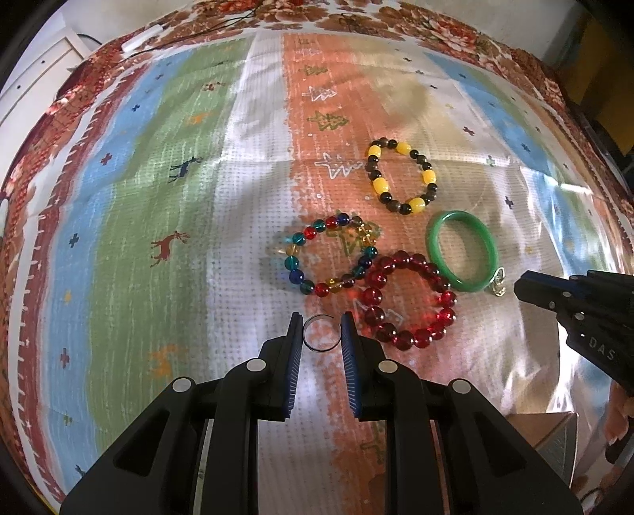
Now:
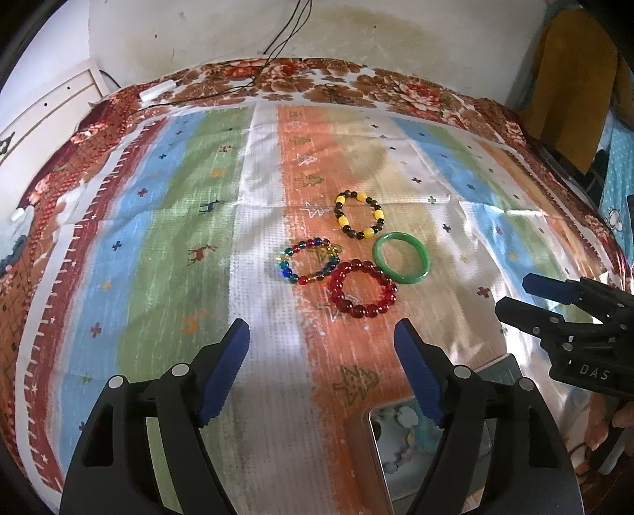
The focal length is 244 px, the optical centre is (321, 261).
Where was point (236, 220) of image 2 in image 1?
[219, 187]
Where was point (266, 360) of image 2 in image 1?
hidden
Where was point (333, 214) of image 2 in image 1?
[365, 173]
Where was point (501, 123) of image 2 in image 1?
[540, 79]
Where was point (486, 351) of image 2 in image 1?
[540, 382]
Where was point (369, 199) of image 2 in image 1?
[414, 152]
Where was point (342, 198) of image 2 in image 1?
[376, 149]
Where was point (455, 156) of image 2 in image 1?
[503, 106]
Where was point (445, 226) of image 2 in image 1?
[507, 200]
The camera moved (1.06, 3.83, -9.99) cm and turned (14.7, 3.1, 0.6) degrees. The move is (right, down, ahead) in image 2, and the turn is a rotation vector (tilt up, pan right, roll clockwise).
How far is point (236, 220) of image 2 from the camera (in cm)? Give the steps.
Match in image 1: (219, 187)
Lens distortion: too large to triangulate
Depth ~ 28.4 cm
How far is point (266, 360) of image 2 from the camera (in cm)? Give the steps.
Match in image 1: hidden, so can't triangulate
Depth ~ 19.1 cm
